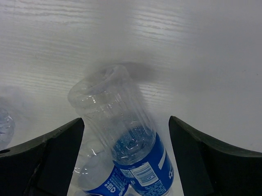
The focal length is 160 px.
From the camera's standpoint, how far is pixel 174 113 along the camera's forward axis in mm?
223

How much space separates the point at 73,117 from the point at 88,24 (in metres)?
0.116

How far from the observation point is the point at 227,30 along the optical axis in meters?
0.183

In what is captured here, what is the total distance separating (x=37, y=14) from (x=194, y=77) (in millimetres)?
188

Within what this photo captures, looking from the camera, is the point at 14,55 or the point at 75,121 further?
the point at 14,55

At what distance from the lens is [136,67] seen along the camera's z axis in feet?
0.630

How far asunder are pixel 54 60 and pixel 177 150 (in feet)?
0.517

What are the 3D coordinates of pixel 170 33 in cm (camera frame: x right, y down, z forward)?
(4.3, -7.3, 17.9)

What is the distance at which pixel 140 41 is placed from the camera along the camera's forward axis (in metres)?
0.180

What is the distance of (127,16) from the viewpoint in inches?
6.62

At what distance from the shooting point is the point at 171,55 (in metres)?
0.189

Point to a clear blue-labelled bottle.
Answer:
(119,118)

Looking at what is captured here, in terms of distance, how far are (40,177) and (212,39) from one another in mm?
206

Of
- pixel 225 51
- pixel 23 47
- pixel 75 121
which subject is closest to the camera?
pixel 75 121

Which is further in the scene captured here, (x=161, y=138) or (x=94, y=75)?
(x=161, y=138)

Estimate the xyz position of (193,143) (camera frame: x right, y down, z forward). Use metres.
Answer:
(0.034, 0.025, 0.090)

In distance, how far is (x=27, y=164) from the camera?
7.0 cm

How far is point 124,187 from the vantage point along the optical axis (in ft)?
0.703
